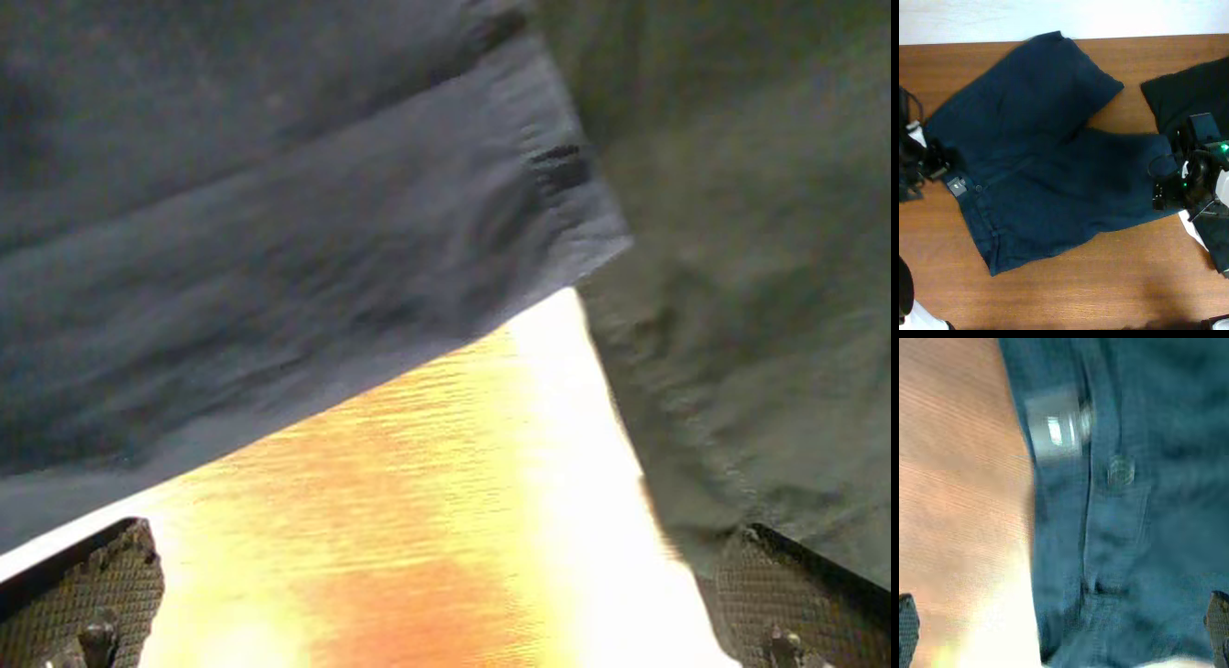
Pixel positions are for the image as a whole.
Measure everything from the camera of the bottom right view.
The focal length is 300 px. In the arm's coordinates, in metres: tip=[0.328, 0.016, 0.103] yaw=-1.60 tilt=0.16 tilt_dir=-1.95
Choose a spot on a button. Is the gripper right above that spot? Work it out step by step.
Button: pixel (1120, 472)
Where the gripper would land: (1037, 468)
Offset right in the image ≈ 0.057 m
Offset up in the image ≈ -0.005 m
Image right, in the arm's axes = (cos(yaw), sin(yaw)) = (cos(-1.60), sin(-1.60)) = (-0.029, -1.000)
Image up, in the arm's axes = (-sin(yaw), cos(yaw)) = (1.000, -0.029)
Move = offset right × image right + offset up × image up = 0.057 × (-0.029, -1.000) + (-0.005) × (1.000, -0.029) = (-0.007, -0.057) m
Target = tip + move = (0.328, 0.016) + (-0.007, -0.057) = (0.321, -0.041) m
Length of the move = √((-0.007)² + (-0.057)²) = 0.057 m
Lined up (within 0.02 m)? 0.057 ≥ 0.02, so no
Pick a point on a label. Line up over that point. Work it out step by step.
Label: pixel (1059, 425)
Where the gripper would land: (1037, 468)
Offset right in the image ≈ 0.014 m
Offset up in the image ≈ 0.028 m
Image right, in the arm's axes = (cos(yaw), sin(yaw)) = (cos(-1.60), sin(-1.60)) = (-0.029, -1.000)
Image up, in the arm's axes = (-sin(yaw), cos(yaw)) = (1.000, -0.029)
Move = offset right × image right + offset up × image up = 0.014 × (-0.029, -1.000) + 0.028 × (1.000, -0.029) = (0.028, -0.015) m
Target = tip + move = (0.328, 0.016) + (0.028, -0.015) = (0.356, 0.001) m
Length of the move = √(0.028² + (-0.015)²) = 0.032 m
Lined up before moving (within 0.02 m)? 0.032 ≥ 0.02, so no
